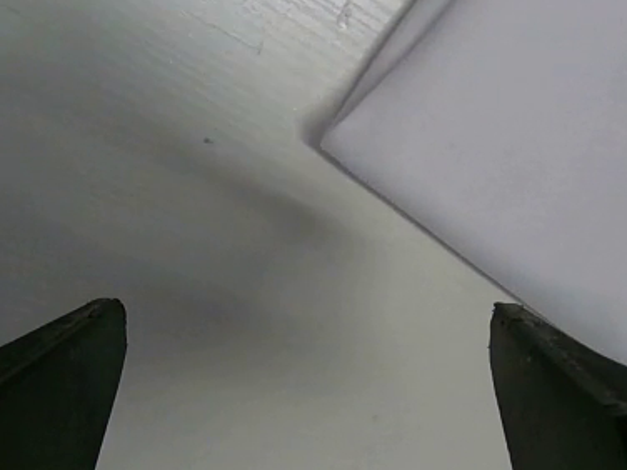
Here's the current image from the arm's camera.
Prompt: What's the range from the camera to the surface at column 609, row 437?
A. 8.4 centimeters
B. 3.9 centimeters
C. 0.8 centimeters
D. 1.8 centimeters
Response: A.

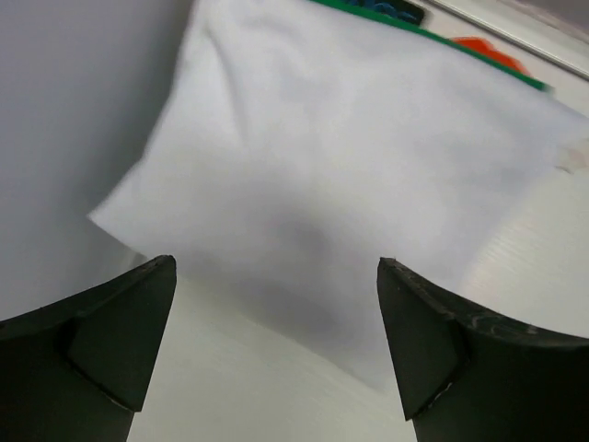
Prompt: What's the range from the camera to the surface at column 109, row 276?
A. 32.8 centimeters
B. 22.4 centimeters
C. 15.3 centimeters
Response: A.

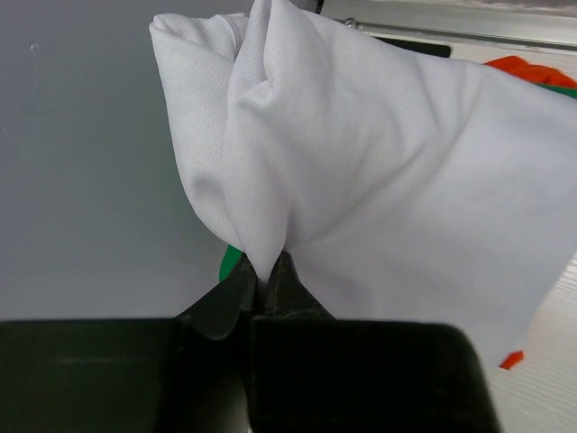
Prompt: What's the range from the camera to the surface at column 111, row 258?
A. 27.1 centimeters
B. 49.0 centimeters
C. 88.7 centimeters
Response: A.

